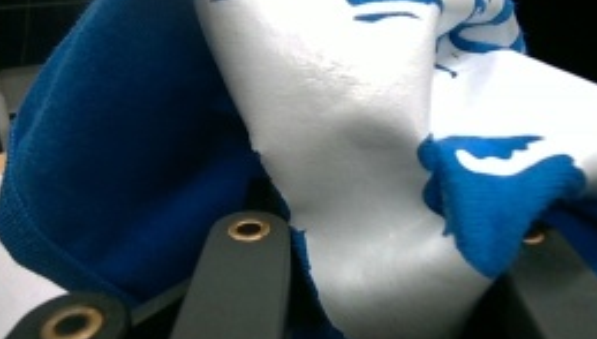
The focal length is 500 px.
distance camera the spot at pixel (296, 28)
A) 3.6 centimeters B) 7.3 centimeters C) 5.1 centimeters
B
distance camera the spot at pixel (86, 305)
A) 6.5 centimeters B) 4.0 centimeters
A
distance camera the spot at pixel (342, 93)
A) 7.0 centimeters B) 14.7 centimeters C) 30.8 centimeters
A
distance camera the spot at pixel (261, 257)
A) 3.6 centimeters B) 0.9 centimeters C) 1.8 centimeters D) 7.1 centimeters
D
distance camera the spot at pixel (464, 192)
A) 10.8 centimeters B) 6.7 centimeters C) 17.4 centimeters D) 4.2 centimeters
B
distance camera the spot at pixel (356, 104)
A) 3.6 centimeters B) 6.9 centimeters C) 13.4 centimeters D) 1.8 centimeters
B
